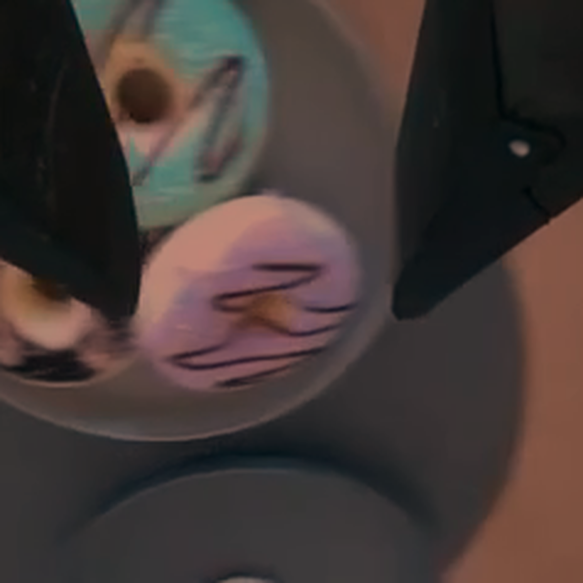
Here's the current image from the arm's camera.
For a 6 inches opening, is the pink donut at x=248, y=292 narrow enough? yes
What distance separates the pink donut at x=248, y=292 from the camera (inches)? 10.6 inches
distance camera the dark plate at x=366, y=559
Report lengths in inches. 16.5 inches
